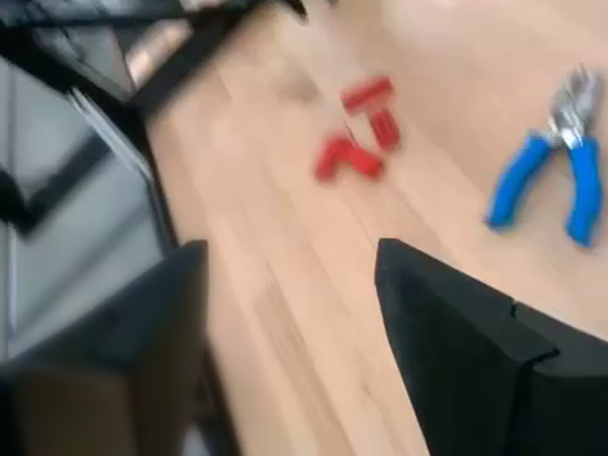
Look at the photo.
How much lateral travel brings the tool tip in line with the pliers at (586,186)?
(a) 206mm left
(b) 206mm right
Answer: b
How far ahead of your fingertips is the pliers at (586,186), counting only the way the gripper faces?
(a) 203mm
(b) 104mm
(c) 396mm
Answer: a
